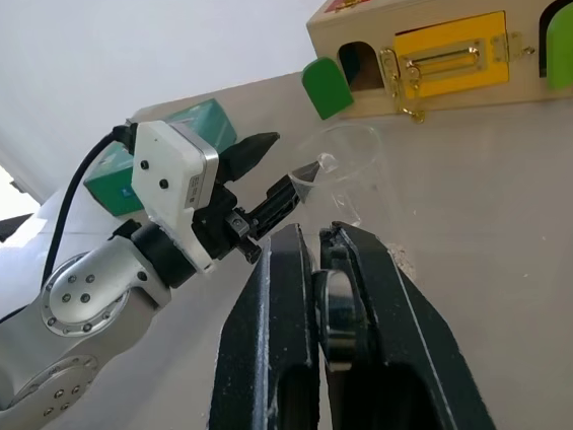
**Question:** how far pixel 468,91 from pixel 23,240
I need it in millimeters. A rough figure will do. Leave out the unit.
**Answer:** 710

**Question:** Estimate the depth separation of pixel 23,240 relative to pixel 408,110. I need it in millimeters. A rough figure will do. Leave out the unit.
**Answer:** 199

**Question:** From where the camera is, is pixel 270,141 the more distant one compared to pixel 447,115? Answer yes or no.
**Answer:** No

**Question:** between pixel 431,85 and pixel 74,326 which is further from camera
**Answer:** pixel 431,85

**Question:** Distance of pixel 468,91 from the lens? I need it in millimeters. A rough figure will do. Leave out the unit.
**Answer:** 428

